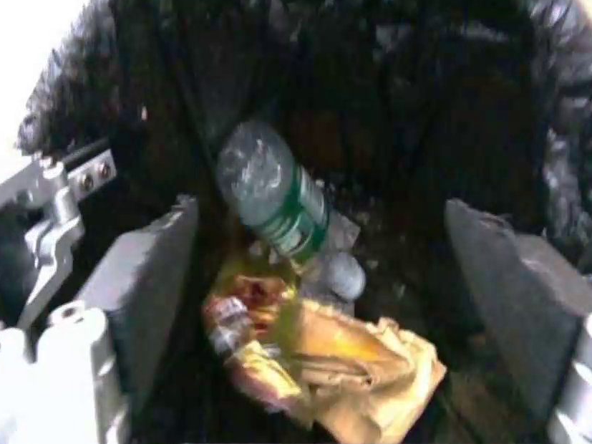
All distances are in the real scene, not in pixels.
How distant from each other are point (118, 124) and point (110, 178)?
2.3 cm

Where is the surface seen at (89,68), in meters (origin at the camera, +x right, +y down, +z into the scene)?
(-0.102, -0.057, 0.169)

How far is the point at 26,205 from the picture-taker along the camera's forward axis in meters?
0.153

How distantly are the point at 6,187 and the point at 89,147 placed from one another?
4.1 centimetres

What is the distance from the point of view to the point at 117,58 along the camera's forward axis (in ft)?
0.593

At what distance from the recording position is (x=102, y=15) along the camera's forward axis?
0.545ft

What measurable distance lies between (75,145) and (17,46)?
1.229 ft

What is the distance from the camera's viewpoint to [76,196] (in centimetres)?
17.0

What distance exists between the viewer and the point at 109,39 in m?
0.174

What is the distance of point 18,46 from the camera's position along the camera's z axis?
0.429 meters

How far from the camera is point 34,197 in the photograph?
0.506 ft

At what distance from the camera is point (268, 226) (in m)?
0.265

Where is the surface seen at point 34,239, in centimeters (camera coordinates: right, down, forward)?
(-11.9, 0.6, 15.5)

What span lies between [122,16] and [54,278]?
0.103 metres

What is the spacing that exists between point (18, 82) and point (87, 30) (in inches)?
15.23

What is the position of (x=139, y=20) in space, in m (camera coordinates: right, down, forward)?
(-0.084, -0.081, 0.184)

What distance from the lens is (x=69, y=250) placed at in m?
0.166
